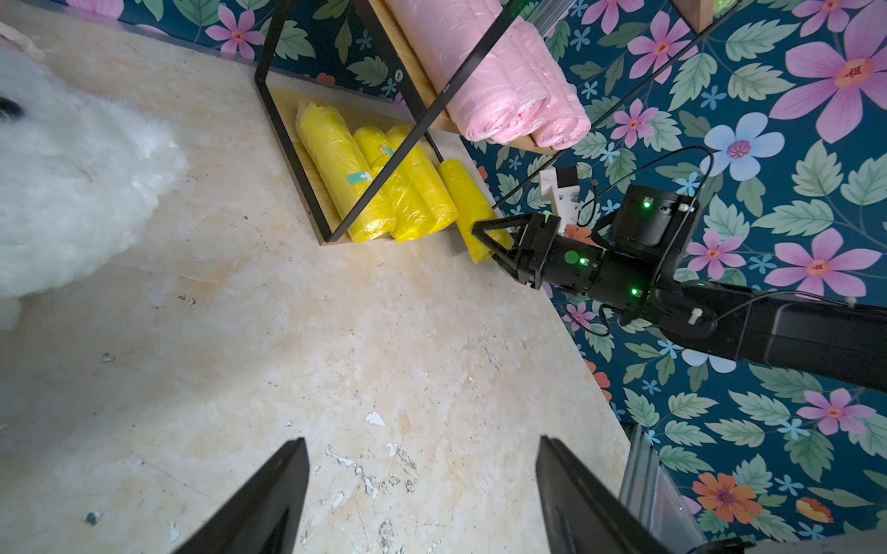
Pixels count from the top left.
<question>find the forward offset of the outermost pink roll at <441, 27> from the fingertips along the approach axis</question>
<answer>20.5 centimeters</answer>
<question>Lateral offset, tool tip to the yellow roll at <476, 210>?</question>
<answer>6.1 centimeters to the right</answer>
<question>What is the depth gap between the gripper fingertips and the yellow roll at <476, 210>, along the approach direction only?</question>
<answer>33.5 centimeters</answer>
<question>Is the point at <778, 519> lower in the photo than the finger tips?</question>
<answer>yes</answer>
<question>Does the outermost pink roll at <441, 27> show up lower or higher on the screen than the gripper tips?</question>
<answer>higher</answer>
